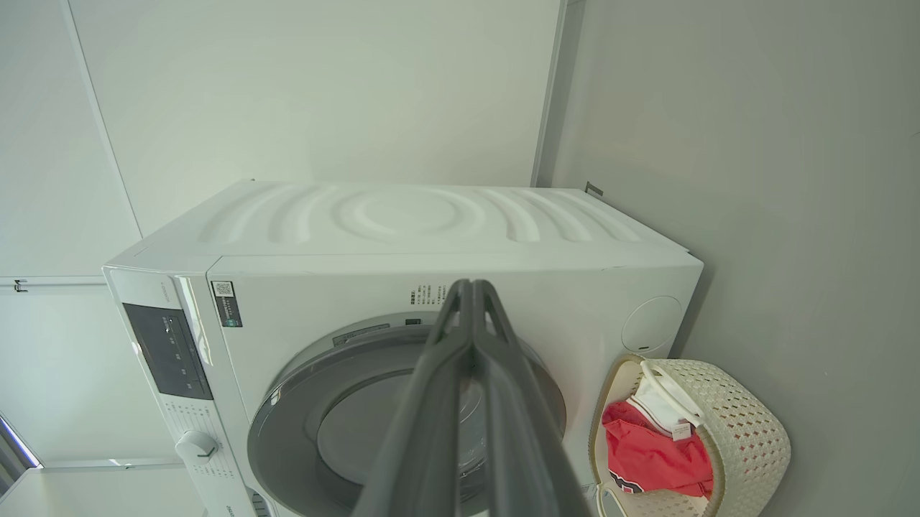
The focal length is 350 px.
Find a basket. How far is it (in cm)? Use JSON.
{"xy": [762, 439], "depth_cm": 37.8}
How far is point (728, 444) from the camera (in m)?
0.362
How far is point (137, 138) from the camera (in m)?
0.828
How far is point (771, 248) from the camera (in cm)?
43.5
